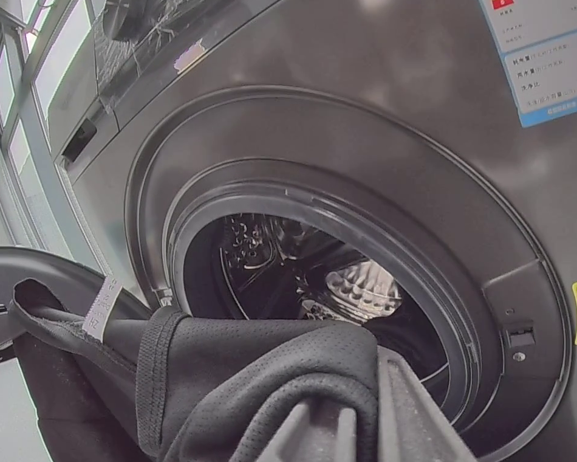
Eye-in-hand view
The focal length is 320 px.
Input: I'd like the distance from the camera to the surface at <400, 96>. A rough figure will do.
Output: about 6 inches
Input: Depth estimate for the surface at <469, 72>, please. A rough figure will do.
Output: about 5 inches
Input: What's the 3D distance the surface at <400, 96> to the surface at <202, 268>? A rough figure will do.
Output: about 12 inches
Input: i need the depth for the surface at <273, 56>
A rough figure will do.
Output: about 7 inches
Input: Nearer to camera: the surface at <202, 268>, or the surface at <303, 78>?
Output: the surface at <303, 78>
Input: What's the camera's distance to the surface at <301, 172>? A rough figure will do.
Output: about 8 inches
